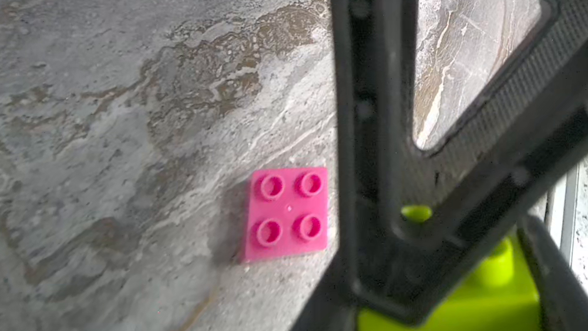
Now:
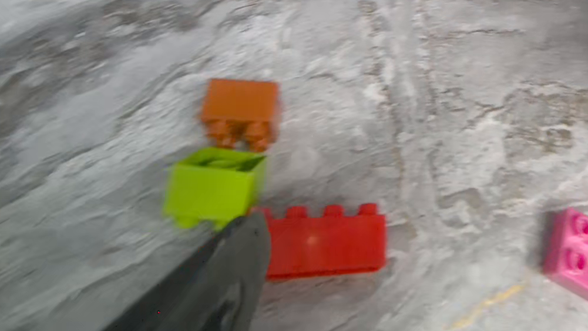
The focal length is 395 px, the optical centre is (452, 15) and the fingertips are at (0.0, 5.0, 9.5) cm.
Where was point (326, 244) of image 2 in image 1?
out of view
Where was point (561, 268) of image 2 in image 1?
[251, 251]
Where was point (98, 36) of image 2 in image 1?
out of view
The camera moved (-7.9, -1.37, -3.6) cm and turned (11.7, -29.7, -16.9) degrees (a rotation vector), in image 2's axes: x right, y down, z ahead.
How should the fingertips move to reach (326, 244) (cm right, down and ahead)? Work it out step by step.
Same point in image 1: out of view, so can't triangulate
Depth by eye ≈ 16.8 cm
Right of the camera ≈ -5.4 cm
Down from the camera ≈ 9.1 cm
Offset = (right, down, depth) - fingertips = (-5.4, 9.1, 16.8) - (0.0, 5.0, 9.5) = (-5.4, 4.1, 7.3) cm
Would closing now pinch that exact spot? no
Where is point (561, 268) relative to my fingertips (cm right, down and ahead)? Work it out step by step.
Same point in image 1: (251, 251)
Lens distortion: small
With the camera's turn undone = (251, 251) rotated by (-11.7, 29.7, 16.9) degrees = (391, 285)
Parallax in x = 391 - 561 = -170 px
Pixels from centre = 391 - 452 = -61 px
Depth = (focal length * move right - pixels from centre * move ahead) / parallax = (395 * (-7.9) - (-61) * (-3.6)) / (-170) = (-3120.5 - 219.6) / (-170) = -3340.1 / (-170) = 19.6 cm
Right of the camera ≈ 5.4 cm
Down from the camera ≈ 11.8 cm
Offset = (right, down, depth) - fingertips = (5.4, 11.8, 19.6) - (0.0, 5.0, 9.5) = (5.4, 6.8, 10.1) cm
Would closing now pinch that exact spot? no
